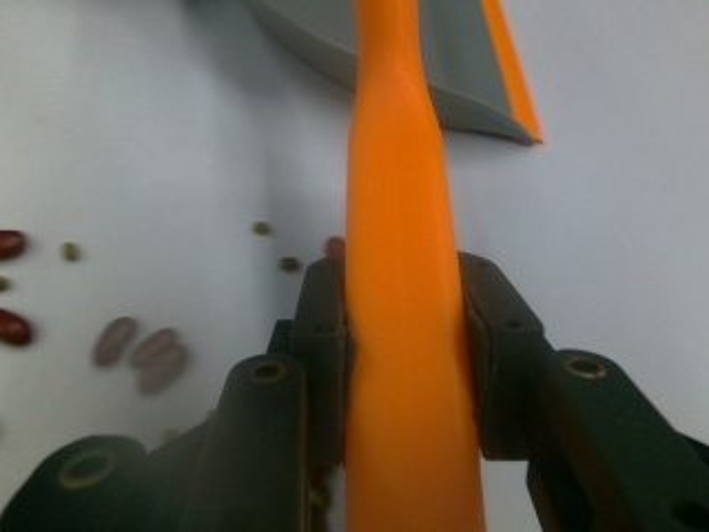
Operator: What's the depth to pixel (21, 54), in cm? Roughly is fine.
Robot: ~18 cm
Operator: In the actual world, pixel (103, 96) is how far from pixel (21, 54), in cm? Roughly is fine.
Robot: ~3 cm
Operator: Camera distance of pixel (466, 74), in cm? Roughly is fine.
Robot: ~21 cm
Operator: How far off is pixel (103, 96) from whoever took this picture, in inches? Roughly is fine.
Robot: ~7 in
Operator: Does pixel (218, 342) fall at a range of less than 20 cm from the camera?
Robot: Yes
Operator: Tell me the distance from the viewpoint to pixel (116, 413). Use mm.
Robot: ~129 mm
